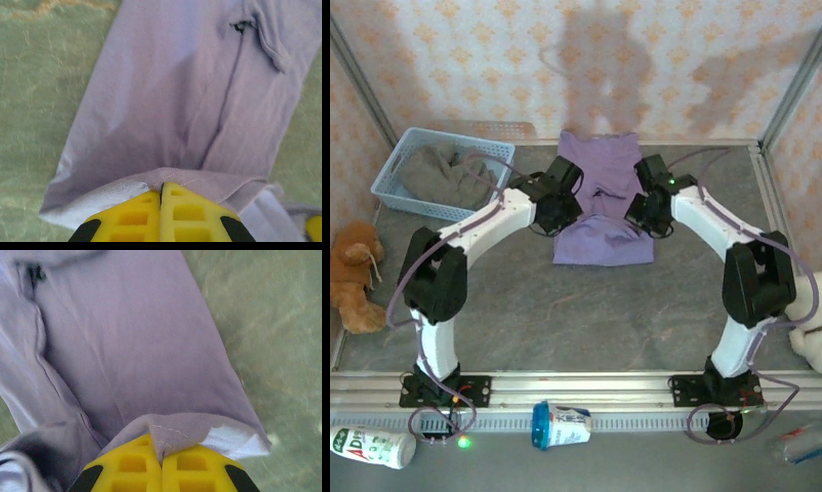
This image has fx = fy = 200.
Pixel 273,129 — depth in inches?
11
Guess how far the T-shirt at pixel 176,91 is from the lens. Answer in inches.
8
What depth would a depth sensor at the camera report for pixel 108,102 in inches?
7
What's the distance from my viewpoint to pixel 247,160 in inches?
10
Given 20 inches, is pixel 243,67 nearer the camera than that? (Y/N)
Y
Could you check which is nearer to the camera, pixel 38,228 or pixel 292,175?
pixel 38,228
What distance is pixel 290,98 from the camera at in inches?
11
